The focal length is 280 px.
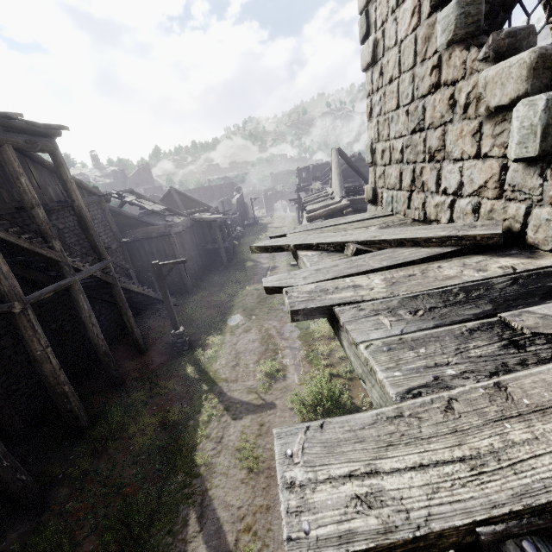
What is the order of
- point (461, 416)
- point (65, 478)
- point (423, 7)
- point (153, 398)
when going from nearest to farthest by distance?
point (461, 416), point (423, 7), point (65, 478), point (153, 398)

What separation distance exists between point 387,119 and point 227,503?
350 inches

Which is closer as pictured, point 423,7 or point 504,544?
point 504,544

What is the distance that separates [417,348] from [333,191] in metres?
22.0

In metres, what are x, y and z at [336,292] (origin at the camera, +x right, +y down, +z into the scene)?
(0.53, 0.15, 2.40)

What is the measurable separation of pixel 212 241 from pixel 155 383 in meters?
20.5

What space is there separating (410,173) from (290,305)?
341 cm

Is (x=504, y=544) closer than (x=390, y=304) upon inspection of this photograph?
Yes

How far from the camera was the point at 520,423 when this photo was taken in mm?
1044

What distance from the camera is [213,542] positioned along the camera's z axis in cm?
587

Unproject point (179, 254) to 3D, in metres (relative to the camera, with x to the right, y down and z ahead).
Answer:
(-7.28, -1.60, 20.91)

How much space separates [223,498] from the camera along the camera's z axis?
6750mm

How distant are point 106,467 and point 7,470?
230cm

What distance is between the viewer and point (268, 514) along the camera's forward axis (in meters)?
6.23

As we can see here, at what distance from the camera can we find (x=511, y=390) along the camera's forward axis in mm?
1185

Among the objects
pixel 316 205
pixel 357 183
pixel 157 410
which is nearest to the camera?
pixel 157 410

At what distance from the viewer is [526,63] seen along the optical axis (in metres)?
2.30

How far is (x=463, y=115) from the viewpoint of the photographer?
311 cm

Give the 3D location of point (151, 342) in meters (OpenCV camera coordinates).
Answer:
(-6.94, 3.72, 15.37)

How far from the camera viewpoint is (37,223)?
9.70 metres

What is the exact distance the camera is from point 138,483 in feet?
25.1

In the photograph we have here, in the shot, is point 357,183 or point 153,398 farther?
point 357,183

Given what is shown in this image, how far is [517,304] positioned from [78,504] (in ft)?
34.5
